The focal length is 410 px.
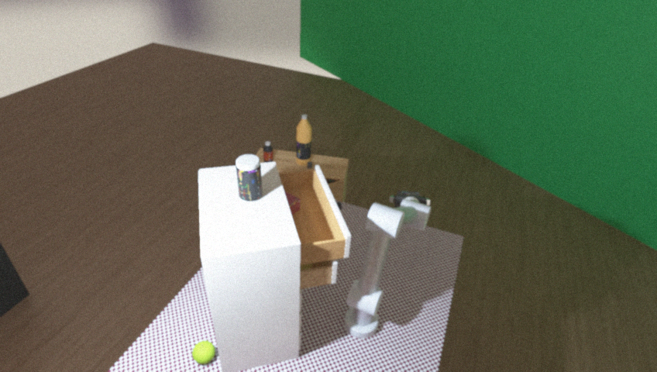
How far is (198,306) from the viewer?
59.07 inches

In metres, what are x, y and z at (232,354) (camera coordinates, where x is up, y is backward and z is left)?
(-0.513, -1.247, 0.294)

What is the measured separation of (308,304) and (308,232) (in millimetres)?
424

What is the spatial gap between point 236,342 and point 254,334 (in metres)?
0.057

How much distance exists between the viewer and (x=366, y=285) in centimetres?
134.1

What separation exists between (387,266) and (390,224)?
1.659 feet

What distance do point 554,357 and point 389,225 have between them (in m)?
1.829

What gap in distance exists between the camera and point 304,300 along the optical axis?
1.548 m

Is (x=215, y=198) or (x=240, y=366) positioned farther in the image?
(x=240, y=366)

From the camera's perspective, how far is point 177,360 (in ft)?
4.348

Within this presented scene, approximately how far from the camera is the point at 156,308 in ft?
8.288

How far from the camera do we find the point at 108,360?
2238mm

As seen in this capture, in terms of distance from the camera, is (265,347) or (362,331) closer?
(265,347)

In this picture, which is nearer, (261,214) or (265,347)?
(261,214)

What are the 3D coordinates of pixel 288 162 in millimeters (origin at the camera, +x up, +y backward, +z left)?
(145, -2507, 244)

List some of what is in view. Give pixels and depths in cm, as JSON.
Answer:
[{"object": "jar", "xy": [249, 177], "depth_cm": 113.1}]

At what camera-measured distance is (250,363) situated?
51.13 inches

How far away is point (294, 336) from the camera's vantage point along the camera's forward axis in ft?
4.200
